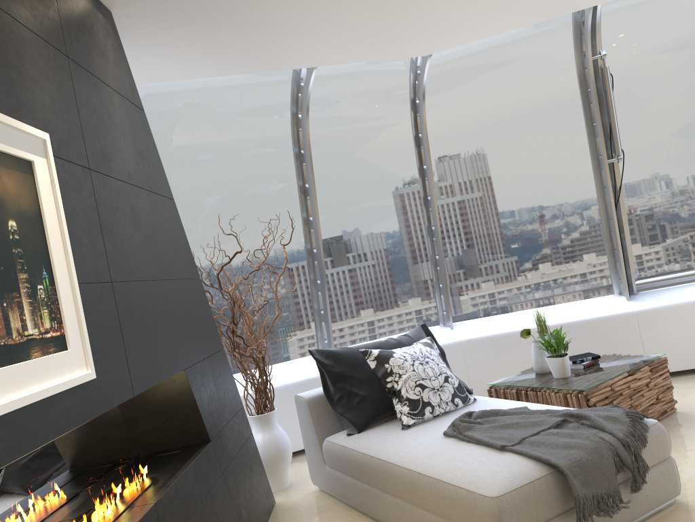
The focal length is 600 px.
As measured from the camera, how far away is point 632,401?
4.07 metres

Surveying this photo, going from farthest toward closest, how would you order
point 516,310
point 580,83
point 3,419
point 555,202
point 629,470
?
point 516,310
point 555,202
point 580,83
point 629,470
point 3,419

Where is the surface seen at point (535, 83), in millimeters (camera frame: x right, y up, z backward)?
(1669, 1573, -5353)

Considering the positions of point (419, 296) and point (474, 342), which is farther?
point (419, 296)

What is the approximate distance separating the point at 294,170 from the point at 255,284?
1080 mm

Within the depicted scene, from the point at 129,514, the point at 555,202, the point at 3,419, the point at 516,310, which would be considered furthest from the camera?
the point at 516,310

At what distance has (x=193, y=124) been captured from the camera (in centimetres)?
493

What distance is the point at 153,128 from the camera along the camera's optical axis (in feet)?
15.9

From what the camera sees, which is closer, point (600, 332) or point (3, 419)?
point (3, 419)

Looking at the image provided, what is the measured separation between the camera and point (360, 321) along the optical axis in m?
5.90

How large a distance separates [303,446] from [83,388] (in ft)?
11.6

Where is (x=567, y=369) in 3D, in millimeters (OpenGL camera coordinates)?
(1555, -767, -4263)

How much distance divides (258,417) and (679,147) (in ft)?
14.0

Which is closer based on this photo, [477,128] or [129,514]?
[129,514]

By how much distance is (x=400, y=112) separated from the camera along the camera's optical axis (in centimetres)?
556

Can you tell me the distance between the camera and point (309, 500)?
4084 mm

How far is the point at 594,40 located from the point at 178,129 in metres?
3.49

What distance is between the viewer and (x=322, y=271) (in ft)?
17.6

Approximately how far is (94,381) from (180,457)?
1.02 m

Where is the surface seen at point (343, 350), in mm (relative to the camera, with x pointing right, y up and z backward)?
(-26, -611, -4123)

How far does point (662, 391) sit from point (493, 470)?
2.18m

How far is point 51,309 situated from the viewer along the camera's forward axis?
179cm

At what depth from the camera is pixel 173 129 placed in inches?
193
